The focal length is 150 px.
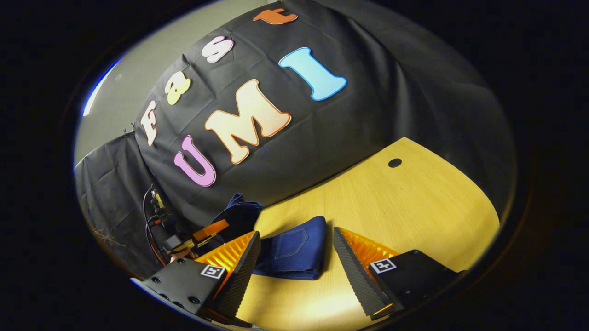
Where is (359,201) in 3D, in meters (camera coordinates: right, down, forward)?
(0.212, 0.121, 0.444)

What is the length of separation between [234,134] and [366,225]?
648 millimetres

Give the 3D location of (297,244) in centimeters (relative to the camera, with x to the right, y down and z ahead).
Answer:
(0.7, 25.4, 38.4)

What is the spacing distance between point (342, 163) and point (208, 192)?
75.8 centimetres

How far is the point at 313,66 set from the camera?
0.433 m

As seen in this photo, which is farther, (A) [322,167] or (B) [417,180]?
(A) [322,167]

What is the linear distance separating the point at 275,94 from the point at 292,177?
0.425 metres

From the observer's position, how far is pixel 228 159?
664 millimetres

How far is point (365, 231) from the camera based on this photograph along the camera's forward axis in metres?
0.323

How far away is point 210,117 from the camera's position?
22.99 inches

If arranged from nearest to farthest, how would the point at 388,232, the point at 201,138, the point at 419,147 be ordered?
the point at 388,232 < the point at 419,147 < the point at 201,138

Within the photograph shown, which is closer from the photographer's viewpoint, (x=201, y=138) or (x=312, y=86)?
(x=312, y=86)

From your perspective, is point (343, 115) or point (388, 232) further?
point (343, 115)

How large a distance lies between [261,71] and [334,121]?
39.0cm

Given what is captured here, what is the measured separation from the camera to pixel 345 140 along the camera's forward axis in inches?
22.43

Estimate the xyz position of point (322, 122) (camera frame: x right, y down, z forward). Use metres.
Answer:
(0.109, -0.208, 0.546)

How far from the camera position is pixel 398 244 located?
225mm

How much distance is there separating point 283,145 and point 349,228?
43.8 cm

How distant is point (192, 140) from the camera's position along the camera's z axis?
24.88 inches

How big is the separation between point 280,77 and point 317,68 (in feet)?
0.487

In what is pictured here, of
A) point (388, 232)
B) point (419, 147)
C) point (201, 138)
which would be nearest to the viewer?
point (388, 232)

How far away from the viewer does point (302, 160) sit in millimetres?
634

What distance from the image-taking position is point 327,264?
0.975 feet
